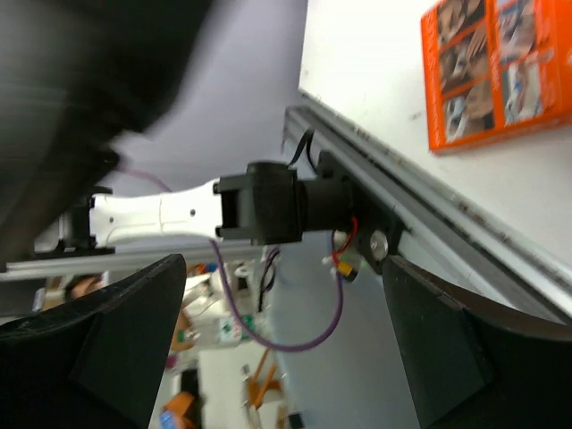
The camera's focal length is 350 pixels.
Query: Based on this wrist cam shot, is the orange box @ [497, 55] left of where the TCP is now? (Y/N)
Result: N
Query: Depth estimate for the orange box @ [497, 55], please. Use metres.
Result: approximately 0.191 m
